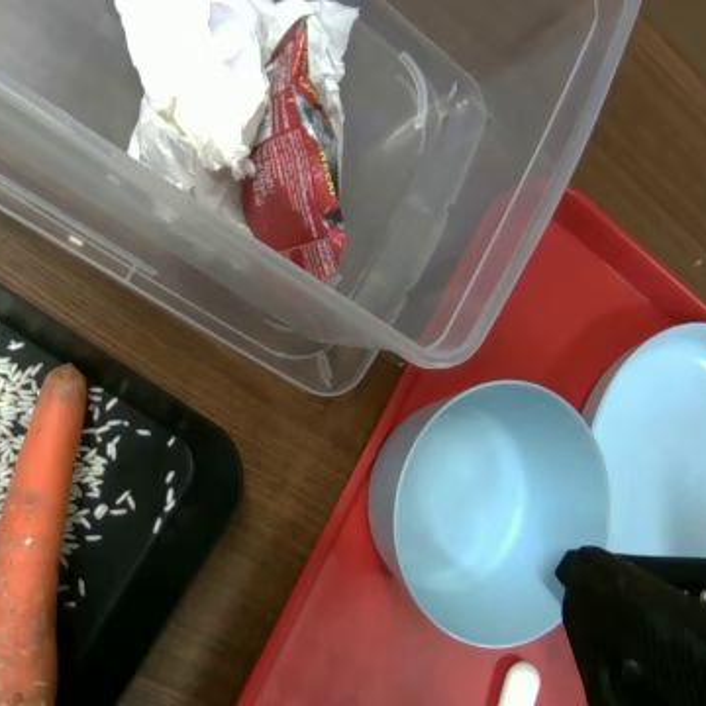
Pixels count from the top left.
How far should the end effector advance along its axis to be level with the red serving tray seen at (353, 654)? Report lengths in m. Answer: 0.142
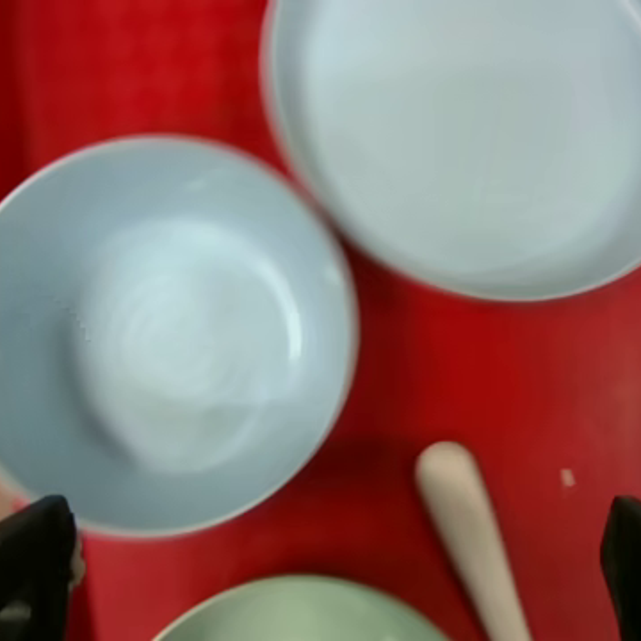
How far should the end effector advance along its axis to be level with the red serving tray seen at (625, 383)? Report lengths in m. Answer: 0.131
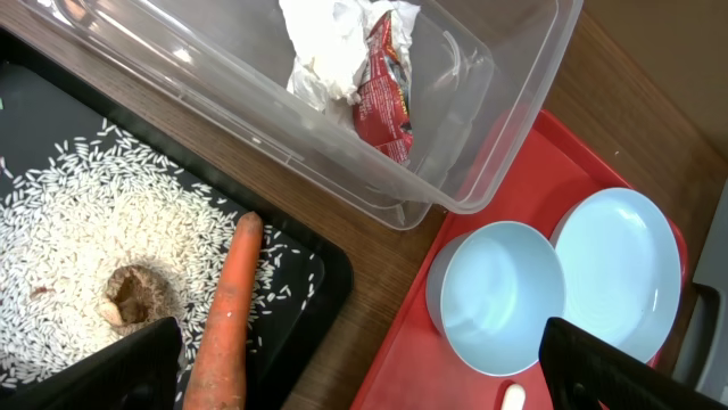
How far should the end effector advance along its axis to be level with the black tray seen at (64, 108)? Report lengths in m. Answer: 0.164
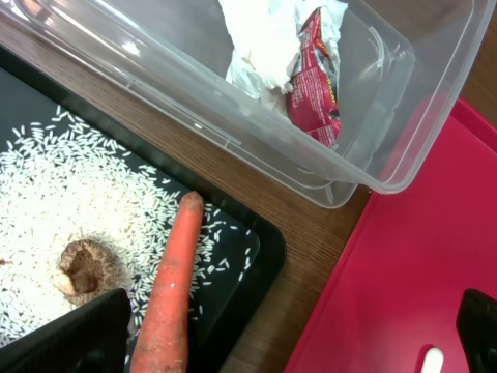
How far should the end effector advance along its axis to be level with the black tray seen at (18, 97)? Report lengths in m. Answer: 0.161
